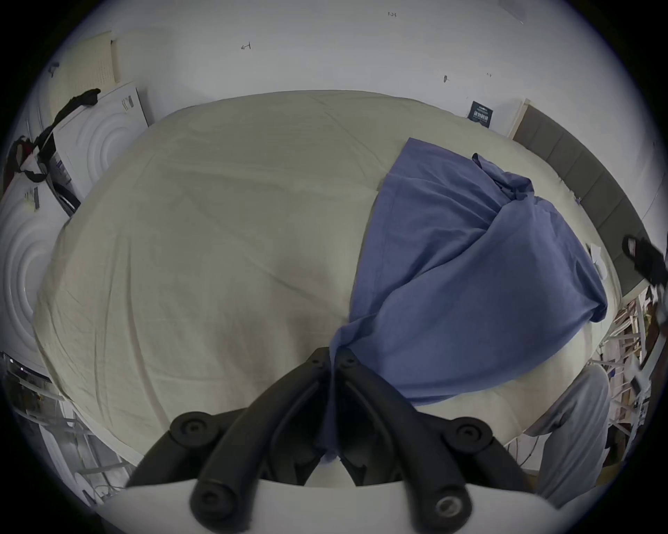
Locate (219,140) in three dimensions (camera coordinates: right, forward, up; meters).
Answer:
(-0.231, 0.298, 0.255)

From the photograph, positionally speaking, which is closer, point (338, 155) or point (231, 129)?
point (338, 155)

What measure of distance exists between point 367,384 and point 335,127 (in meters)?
0.42

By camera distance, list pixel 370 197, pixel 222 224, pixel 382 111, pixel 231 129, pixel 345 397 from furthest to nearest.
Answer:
1. pixel 382 111
2. pixel 231 129
3. pixel 370 197
4. pixel 222 224
5. pixel 345 397

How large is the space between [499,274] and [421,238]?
0.337 feet

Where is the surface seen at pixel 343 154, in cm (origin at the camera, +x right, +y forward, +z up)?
(1.3, 27.0, 17.3)

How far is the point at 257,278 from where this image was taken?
0.16 metres

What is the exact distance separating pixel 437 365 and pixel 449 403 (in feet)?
0.13

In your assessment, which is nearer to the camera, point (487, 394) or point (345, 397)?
point (345, 397)

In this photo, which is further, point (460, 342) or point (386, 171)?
point (386, 171)

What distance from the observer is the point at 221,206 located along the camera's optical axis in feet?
0.66

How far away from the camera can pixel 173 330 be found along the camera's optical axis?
0.427ft

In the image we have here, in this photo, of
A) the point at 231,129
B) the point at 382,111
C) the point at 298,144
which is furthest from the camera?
the point at 382,111

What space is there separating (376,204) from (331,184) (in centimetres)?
6.2

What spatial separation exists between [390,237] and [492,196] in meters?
0.22

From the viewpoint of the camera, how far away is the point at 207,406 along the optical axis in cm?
10.5

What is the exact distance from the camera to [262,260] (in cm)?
17.0

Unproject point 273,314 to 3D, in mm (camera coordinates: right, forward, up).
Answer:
(-47, 147, -36)

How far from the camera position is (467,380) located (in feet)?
0.41

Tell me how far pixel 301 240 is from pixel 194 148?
1.151 ft

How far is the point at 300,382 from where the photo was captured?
74mm

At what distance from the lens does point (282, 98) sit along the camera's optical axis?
0.50m

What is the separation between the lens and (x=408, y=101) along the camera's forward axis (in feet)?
2.02
